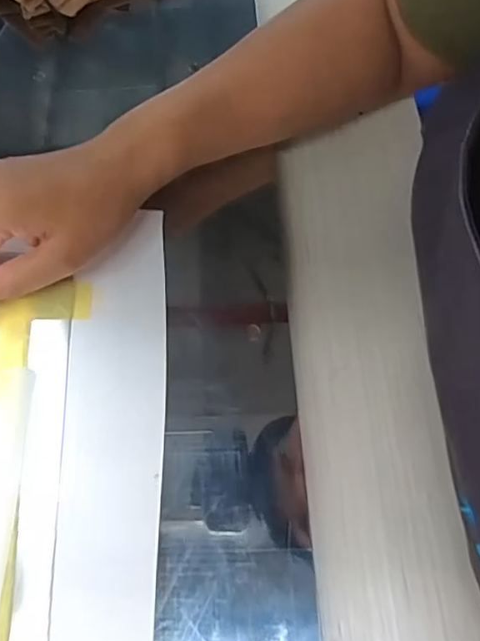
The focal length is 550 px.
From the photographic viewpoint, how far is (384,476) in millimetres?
321

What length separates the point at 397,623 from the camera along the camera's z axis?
0.304 meters

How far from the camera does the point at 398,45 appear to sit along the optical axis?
345 millimetres

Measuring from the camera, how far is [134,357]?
34.4cm

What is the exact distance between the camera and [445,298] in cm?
25.2

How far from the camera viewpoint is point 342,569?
31.0 centimetres

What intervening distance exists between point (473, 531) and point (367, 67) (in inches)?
10.38

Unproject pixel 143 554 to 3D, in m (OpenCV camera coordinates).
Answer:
(-0.055, 0.120, 0.325)

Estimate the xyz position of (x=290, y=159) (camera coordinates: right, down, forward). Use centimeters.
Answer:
(3.5, -12.1, 39.0)

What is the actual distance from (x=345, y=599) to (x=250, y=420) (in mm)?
372

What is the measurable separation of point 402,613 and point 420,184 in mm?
210

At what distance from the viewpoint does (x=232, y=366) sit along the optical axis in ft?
2.231

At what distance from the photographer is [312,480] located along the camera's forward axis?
320 millimetres

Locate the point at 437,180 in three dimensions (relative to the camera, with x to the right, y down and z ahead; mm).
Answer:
(94, -72, 268)

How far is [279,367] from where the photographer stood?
0.702m
